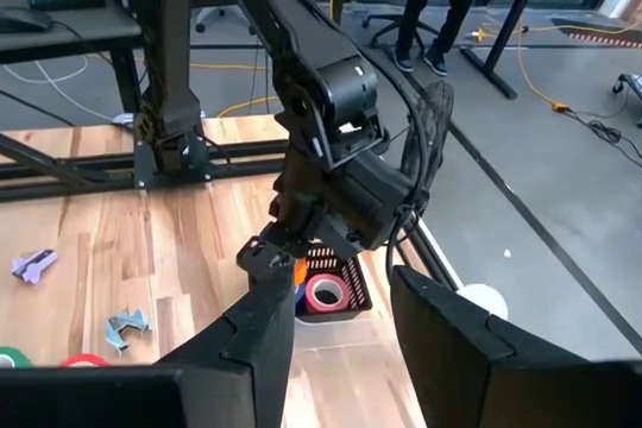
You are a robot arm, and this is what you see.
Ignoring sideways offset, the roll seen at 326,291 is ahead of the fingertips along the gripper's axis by 377 millimeters.
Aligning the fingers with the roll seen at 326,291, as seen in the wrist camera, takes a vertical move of 241 millimeters down.
